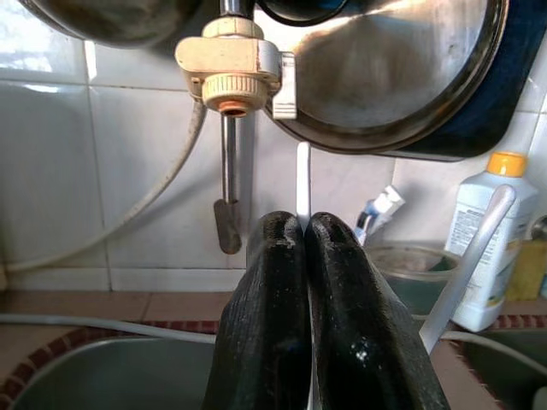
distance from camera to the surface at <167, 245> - 46.1 cm
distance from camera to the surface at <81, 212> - 43.2 cm
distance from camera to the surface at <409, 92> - 34.0 cm
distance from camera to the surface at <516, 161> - 39.6 cm
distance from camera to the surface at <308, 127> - 37.7 cm
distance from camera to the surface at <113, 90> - 39.2 cm
